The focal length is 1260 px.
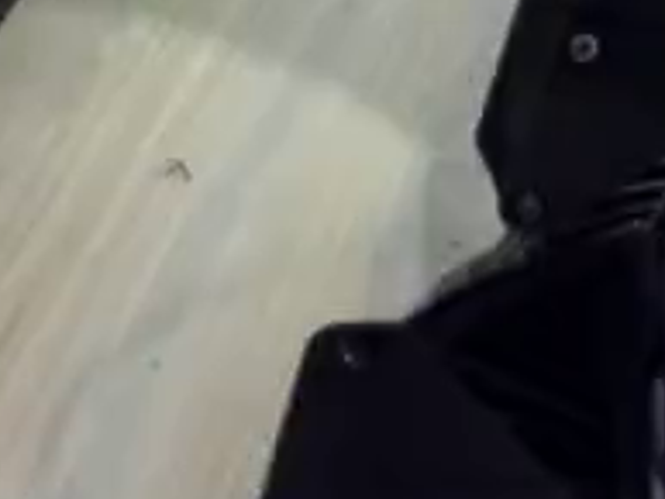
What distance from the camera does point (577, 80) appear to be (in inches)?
9.30

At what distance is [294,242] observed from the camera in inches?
15.17

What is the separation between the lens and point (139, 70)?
40.6cm

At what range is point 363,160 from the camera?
0.398 m

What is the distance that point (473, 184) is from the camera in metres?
0.397

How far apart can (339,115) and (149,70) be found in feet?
0.189

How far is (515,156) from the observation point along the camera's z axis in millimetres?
245

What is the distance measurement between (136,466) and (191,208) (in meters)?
0.076

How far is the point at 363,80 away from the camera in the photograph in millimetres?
410

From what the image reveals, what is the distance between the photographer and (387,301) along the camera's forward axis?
379 mm

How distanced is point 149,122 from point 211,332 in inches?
2.73

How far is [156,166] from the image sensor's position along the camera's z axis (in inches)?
15.46

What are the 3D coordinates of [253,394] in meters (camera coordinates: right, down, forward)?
(-0.020, 0.039, 0.366)

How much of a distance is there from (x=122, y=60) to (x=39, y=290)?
3.03 inches

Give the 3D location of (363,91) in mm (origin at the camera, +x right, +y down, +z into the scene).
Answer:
(10, -50, 408)

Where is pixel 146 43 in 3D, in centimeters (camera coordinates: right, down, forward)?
(-5.5, -6.4, 41.0)

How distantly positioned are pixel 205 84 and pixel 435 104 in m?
0.070
